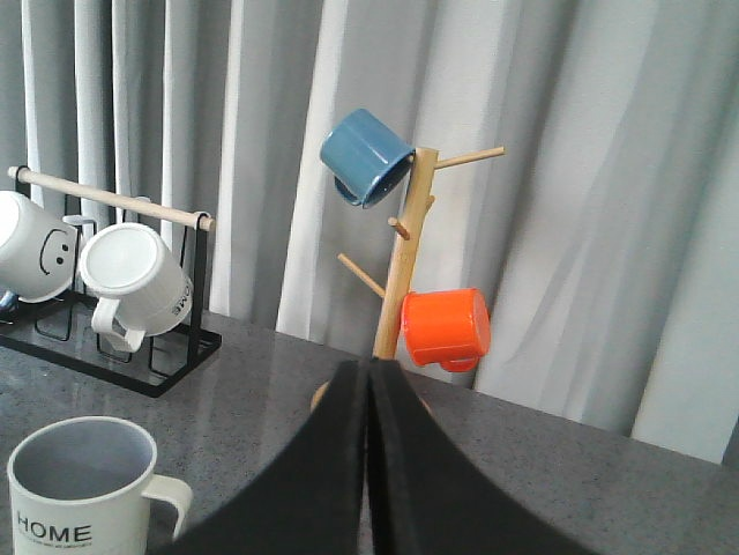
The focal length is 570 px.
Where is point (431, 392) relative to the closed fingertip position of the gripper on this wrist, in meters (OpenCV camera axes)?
(0.075, 0.121, 0.562)

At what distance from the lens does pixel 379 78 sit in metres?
0.657

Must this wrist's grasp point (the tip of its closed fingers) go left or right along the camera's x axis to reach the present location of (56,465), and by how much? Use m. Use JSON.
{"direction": "left", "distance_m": 0.204}

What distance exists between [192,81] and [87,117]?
0.155 metres

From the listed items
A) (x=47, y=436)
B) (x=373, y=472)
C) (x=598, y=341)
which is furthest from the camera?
(x=598, y=341)

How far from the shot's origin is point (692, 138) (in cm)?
58.4

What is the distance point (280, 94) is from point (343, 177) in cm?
22.2

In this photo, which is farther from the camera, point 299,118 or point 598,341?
point 299,118

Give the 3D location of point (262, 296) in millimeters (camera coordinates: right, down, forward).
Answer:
(-143, 45, 791)

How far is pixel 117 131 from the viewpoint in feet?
2.417

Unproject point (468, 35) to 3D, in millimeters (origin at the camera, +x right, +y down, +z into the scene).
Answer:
(108, -239, 599)

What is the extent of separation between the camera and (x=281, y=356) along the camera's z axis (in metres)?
0.700

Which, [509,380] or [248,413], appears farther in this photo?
[509,380]

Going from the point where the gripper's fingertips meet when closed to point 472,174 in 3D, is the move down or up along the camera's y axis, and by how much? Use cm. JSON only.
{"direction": "up", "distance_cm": 12.9}

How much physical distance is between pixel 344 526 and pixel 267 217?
71.4 centimetres

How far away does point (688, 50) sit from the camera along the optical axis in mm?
551

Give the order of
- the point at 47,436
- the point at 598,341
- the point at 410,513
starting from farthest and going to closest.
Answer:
the point at 598,341 > the point at 47,436 > the point at 410,513

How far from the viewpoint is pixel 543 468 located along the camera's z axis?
0.581 meters

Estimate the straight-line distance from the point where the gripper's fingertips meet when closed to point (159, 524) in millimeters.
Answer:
391

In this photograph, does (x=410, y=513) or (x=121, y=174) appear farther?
(x=121, y=174)

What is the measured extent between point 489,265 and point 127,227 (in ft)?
1.307

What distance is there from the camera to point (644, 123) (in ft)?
1.858

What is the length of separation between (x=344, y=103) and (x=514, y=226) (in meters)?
0.240

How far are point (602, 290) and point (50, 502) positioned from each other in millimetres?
542

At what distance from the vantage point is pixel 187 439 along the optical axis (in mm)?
530

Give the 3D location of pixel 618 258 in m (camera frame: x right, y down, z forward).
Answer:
(0.270, -0.006, 0.611)

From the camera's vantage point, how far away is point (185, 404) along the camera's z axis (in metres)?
0.580
